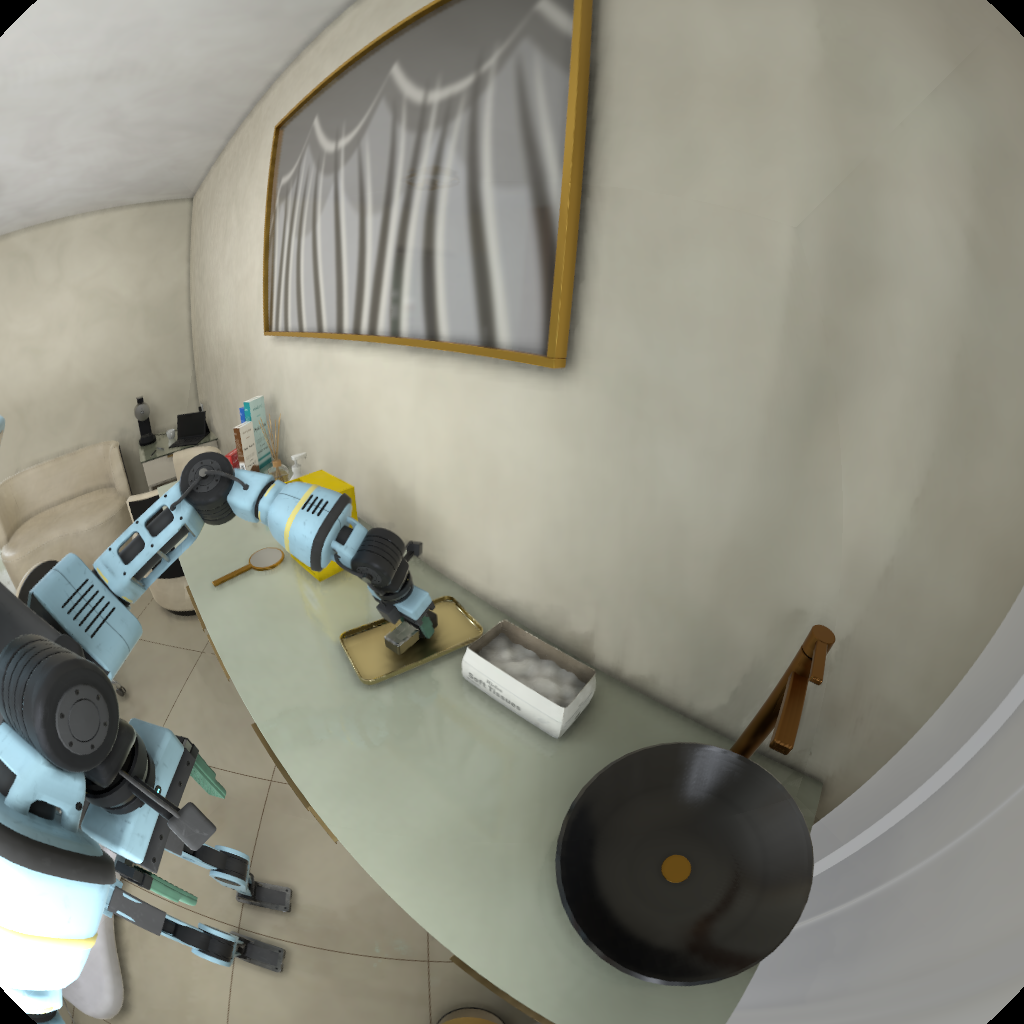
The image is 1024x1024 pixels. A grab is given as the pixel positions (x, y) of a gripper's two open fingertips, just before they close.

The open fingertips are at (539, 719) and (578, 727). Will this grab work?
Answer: No

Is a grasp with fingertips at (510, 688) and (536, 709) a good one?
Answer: No

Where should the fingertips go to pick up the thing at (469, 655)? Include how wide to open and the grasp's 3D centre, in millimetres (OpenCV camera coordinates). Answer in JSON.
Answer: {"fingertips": [[558, 701], [596, 708]], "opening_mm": 62, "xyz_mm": [104, 305, 612]}

